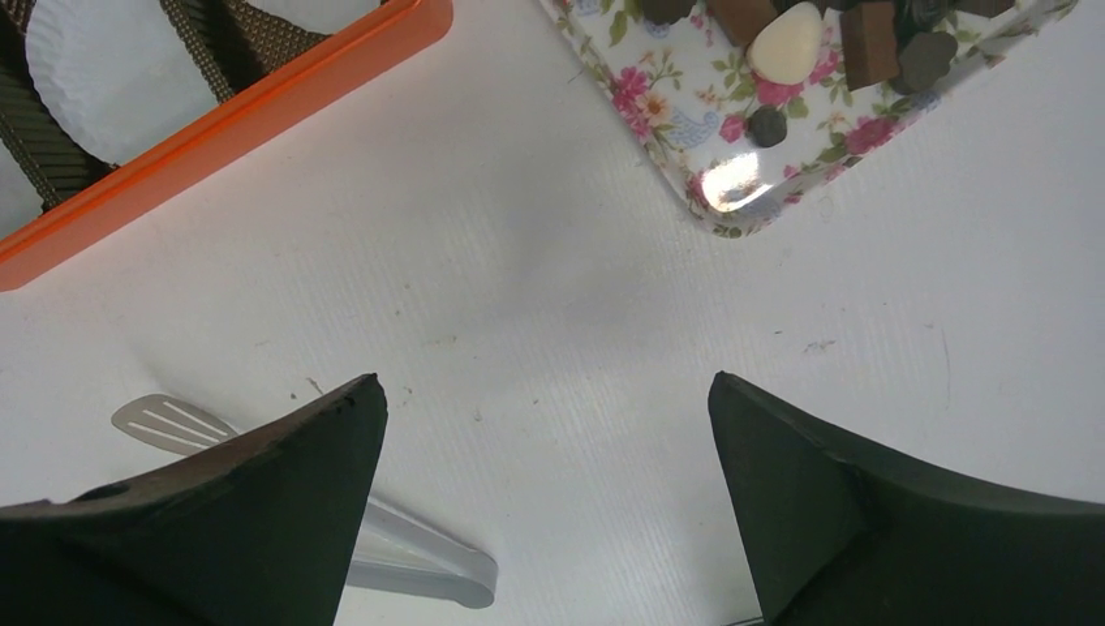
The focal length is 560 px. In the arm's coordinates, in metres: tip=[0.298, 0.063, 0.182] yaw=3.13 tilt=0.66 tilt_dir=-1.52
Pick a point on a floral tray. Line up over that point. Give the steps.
Floral tray: pixel (730, 144)
Where the gripper would land: (568, 285)
Error right in the picture ~ 0.083 m
Error up in the picture ~ 0.073 m
Picture right, in the arm's axes = (cos(yaw), sin(yaw)) = (cos(3.13), sin(3.13)) = (-1.000, 0.012)
Picture up, in the arm's axes = (-sin(yaw), cos(yaw)) = (-0.012, -1.000)
Move = error right * picture right + error up * picture up = 0.083 * (-1.000, 0.012) + 0.073 * (-0.012, -1.000) = (-0.084, -0.072) m
Goal = tip + move = (0.298, 0.063) + (-0.084, -0.072) = (0.214, -0.009) m
Length of the move = sqrt((-0.084)**2 + (-0.072)**2) = 0.111 m
Lined up before moving (within 0.02 m)? 0.111 >= 0.02, so no
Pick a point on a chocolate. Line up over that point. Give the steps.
Chocolate: pixel (785, 39)
Where the gripper would land: (568, 285)
Error right in the picture ~ 0.101 m
Error up in the picture ~ 0.117 m
Picture right, in the arm's axes = (cos(yaw), sin(yaw)) = (cos(3.13), sin(3.13)) = (-1.000, 0.012)
Picture up, in the arm's axes = (-sin(yaw), cos(yaw)) = (-0.012, -1.000)
Move = error right * picture right + error up * picture up = 0.101 * (-1.000, 0.012) + 0.117 * (-0.012, -1.000) = (-0.102, -0.116) m
Goal = tip + move = (0.298, 0.063) + (-0.102, -0.116) = (0.196, -0.053) m
Length of the move = sqrt((-0.102)**2 + (-0.116)**2) = 0.154 m
Lined up before moving (within 0.02 m)? 0.154 >= 0.02, so no
